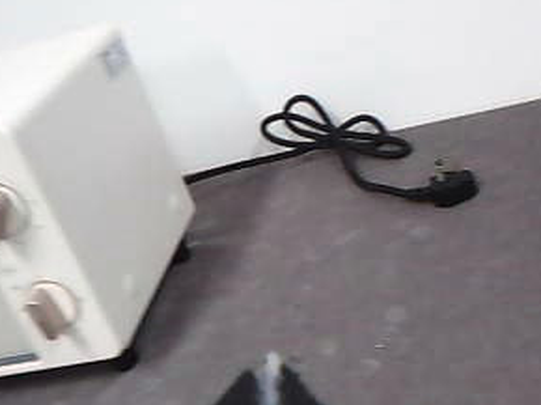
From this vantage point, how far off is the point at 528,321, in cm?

The depth is 51.6 centimeters.

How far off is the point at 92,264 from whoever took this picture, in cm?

Looks like 56.1 centimeters.

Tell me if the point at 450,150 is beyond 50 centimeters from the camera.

yes

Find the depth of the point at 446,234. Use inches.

It's roughly 25.0 inches from the lens.

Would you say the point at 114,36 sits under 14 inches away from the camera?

no

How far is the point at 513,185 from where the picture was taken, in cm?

I'd say 66.7 centimeters.

